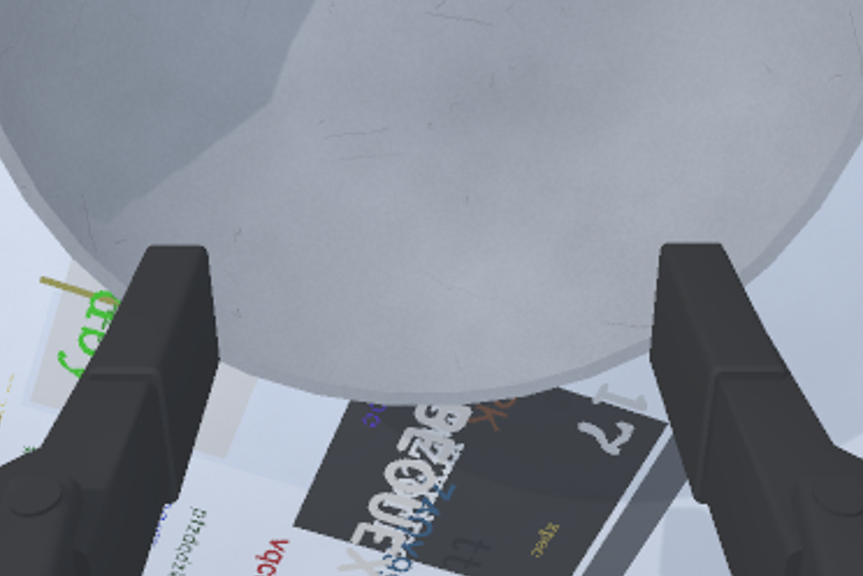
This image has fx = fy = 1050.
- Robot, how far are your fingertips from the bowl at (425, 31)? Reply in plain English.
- Distance is 7.3 centimeters.
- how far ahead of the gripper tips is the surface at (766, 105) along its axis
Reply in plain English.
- 5.4 centimeters or so.
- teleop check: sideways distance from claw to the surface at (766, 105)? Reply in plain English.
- Just about 6.0 centimeters right.
